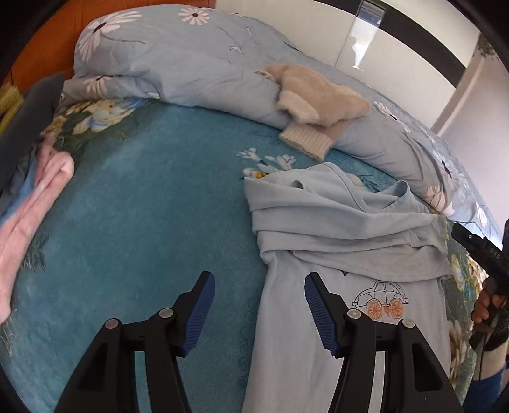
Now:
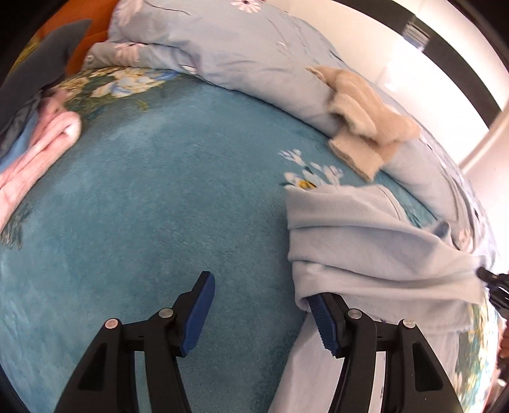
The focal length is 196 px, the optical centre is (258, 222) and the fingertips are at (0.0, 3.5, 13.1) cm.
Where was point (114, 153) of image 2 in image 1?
[108, 180]
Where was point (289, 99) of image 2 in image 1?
[241, 105]
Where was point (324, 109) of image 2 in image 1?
[273, 107]
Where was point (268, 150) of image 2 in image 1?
[227, 154]
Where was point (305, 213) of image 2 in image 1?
[259, 197]
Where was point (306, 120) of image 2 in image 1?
[259, 120]
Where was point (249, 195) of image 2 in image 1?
[216, 192]
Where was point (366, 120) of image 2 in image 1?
[308, 109]
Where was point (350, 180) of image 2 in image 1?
[302, 163]
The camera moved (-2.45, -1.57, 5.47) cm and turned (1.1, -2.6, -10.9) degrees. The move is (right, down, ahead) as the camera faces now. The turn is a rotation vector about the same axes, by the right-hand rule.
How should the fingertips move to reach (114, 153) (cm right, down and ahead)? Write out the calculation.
Same point in image 1: (108, 180)
Lens distortion: too large to triangulate
Depth ≈ 16.0 cm
Right of the camera ≈ -15.8 cm
Down from the camera ≈ -7.6 cm
Offset = (right, down, depth) - fingertips = (-15.8, -7.6, 16.0) - (0.0, 3.5, 13.1) = (-15.8, -11.1, 2.9) cm
Would closing now pinch that exact spot? no
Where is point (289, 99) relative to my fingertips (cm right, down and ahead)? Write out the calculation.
Same point in image 1: (241, 105)
Lens distortion: too large to triangulate
Depth ≈ 25.9 cm
Right of the camera ≈ 4.9 cm
Down from the camera ≈ -19.3 cm
Offset = (right, down, depth) - fingertips = (4.9, -19.3, 25.9) - (0.0, 3.5, 13.1) = (4.9, -22.8, 12.8) cm
Would closing now pinch that exact spot? no
